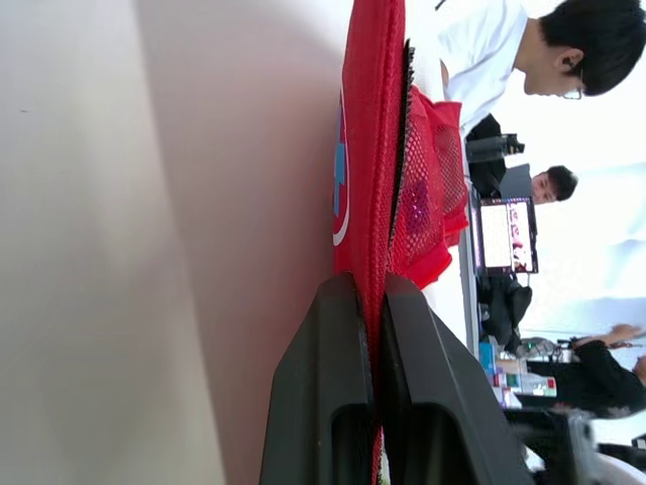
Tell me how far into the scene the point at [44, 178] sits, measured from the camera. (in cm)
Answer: 8.3
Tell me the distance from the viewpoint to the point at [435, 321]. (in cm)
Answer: 7.0
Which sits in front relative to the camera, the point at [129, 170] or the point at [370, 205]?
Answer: point at [370, 205]
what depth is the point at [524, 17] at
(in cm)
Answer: 90.7
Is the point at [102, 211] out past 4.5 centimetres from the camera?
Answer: Yes
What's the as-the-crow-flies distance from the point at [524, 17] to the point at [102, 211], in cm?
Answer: 109.2
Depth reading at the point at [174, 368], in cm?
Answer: 10.1
